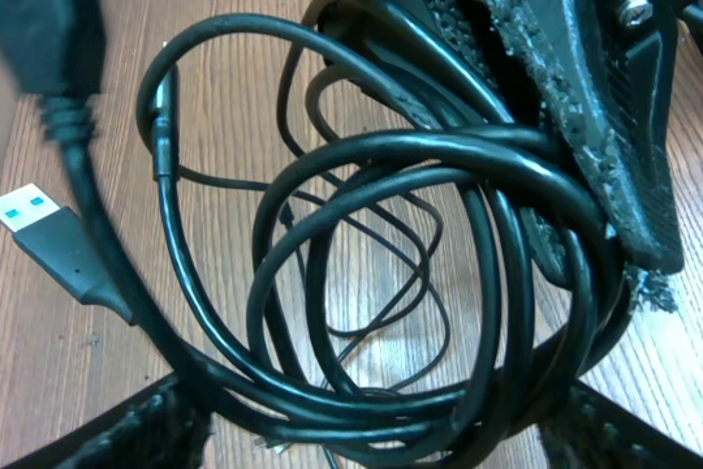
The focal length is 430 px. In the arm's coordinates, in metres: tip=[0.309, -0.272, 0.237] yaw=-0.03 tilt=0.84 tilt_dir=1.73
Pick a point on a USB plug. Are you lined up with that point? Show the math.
USB plug: at (87, 279)
Where the gripper would land if lowered straight down: (375, 384)
Offset right in the image ≈ -0.075 m
Offset up in the image ≈ 0.025 m
Image right, in the arm's axes = (cos(yaw), sin(yaw)) = (cos(-0.03), sin(-0.03)) = (1.000, -0.030)
Image up, in the arm's axes = (-sin(yaw), cos(yaw)) = (0.030, 1.000)
Move = offset right × image right + offset up × image up = -0.075 × (1.000, -0.030) + 0.025 × (0.030, 1.000) = (-0.074, 0.027) m
New position = tip + move = (0.309, -0.272) + (-0.074, 0.027) = (0.235, -0.245) m
Length of the move = √((-0.074)² + 0.027²) = 0.079 m
Lined up (within 0.02 m)? 0.079 ≥ 0.02, so no
